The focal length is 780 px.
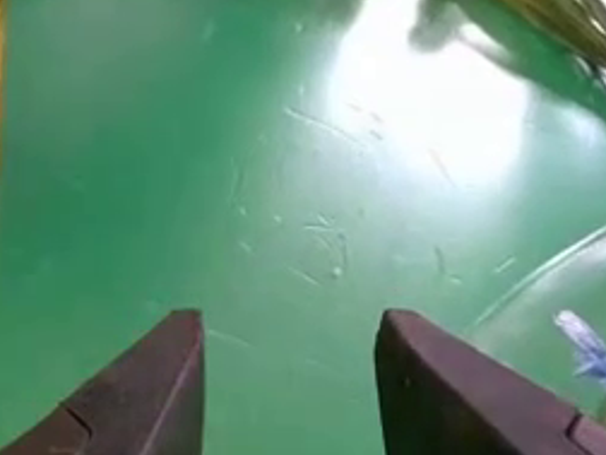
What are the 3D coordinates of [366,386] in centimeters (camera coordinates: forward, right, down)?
(8.9, 0.7, 1.8)

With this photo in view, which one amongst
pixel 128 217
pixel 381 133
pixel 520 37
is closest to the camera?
pixel 128 217

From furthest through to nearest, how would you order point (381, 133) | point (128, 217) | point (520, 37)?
1. point (520, 37)
2. point (381, 133)
3. point (128, 217)

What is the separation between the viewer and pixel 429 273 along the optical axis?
315 millimetres

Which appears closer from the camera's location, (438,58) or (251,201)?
(251,201)

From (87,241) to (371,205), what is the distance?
122 millimetres

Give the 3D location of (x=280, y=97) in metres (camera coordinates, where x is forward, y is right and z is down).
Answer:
(0.354, -0.012, -0.059)

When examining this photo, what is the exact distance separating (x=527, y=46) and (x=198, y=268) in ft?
0.921

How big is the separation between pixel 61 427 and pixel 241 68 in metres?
0.304

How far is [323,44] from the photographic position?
395mm

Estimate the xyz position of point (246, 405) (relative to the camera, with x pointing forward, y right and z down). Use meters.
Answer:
(0.246, -0.019, 0.056)

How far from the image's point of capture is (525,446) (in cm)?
7.0

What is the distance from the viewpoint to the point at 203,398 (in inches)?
3.80

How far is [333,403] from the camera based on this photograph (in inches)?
10.18

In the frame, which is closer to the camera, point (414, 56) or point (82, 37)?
point (82, 37)

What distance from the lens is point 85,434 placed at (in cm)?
6.8

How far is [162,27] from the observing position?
357 mm

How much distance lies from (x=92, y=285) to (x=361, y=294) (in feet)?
0.328

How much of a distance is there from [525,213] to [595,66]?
149mm

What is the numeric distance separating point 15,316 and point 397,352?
0.175 metres

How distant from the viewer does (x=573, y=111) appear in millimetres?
437

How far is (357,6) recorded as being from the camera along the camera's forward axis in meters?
0.431

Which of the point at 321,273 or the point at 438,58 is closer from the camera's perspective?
the point at 321,273
